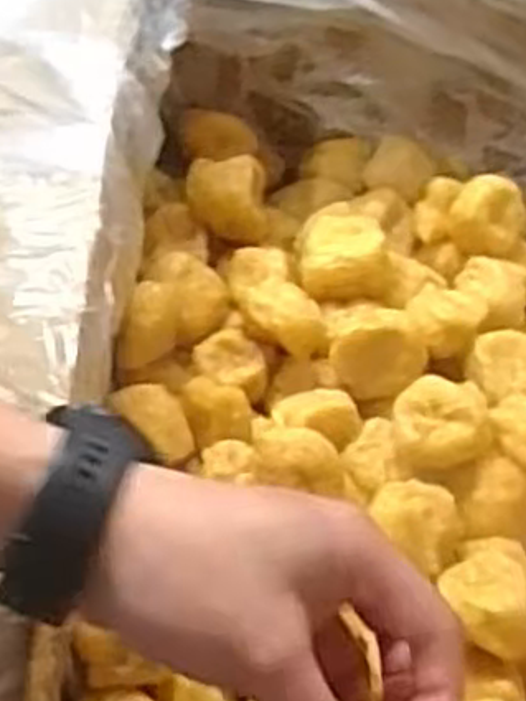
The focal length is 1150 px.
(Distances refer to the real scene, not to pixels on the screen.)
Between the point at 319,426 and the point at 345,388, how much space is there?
48 mm

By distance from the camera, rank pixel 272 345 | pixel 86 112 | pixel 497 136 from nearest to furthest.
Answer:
pixel 86 112, pixel 272 345, pixel 497 136

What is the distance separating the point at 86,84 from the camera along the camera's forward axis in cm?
53.7

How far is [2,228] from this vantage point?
1.644 ft

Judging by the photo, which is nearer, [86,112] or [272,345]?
[86,112]

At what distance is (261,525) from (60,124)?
26.6 cm

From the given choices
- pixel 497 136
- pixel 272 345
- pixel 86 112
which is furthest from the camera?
pixel 497 136

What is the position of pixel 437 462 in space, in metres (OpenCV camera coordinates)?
(0.081, 0.052, 0.542)

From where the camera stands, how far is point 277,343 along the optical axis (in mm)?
608

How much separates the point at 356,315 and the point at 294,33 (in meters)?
0.176

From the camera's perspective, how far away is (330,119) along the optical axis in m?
0.722

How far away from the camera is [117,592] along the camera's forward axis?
0.336 meters

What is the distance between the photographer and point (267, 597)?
0.340 meters

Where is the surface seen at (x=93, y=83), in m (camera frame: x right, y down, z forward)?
(-0.081, -0.127, 0.538)

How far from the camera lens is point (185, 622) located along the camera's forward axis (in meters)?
0.335

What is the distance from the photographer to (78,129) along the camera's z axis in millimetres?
532

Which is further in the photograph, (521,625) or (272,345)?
(272,345)

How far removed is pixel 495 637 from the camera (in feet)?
1.562

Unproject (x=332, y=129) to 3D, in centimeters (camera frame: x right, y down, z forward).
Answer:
(4.4, -14.1, 72.8)

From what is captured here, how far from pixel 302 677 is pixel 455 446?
22.5 cm

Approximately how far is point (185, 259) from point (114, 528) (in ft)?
0.938

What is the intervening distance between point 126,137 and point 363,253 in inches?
5.69
